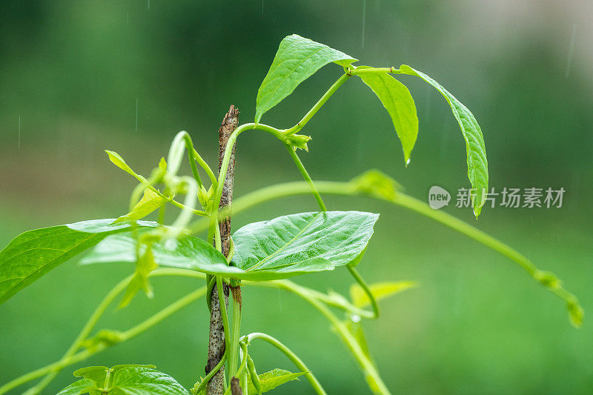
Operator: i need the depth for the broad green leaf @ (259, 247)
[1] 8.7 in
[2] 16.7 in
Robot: 2
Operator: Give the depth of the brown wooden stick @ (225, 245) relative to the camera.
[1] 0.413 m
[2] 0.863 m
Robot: 1
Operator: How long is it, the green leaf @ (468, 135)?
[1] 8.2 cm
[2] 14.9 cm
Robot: 1
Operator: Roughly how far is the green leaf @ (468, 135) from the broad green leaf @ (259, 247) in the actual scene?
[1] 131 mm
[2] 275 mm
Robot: 1
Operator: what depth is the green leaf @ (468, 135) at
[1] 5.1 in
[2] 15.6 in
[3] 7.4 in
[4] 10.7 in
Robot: 2
